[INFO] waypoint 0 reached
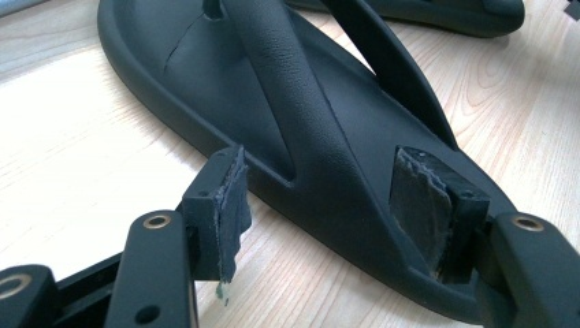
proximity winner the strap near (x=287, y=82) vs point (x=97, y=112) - the strap near (x=287, y=82)
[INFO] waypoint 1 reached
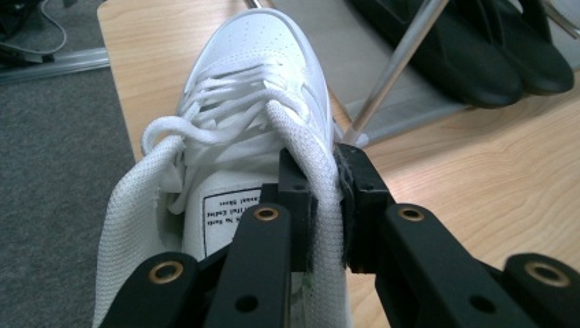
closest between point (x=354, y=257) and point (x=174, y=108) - point (x=354, y=257)
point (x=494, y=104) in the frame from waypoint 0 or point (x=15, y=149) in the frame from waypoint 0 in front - point (x=15, y=149) in the frame from waypoint 0
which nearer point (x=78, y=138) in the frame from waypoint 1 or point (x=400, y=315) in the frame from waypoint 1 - point (x=400, y=315) in the frame from waypoint 1
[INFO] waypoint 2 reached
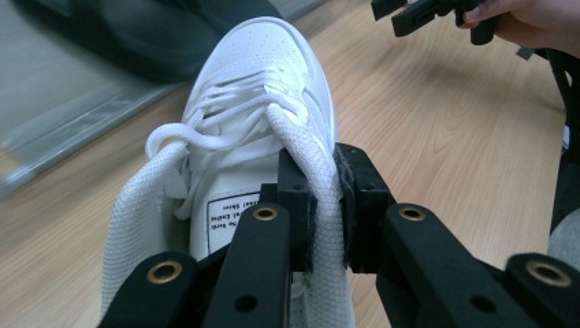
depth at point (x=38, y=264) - 18.4 centimetres
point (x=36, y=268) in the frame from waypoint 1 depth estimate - 72.1 centimetres
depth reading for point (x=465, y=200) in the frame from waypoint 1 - 26.3 centimetres
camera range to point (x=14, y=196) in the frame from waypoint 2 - 20.3 centimetres
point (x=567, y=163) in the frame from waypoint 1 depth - 31.5 centimetres
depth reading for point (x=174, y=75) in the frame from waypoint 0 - 15.3 centimetres
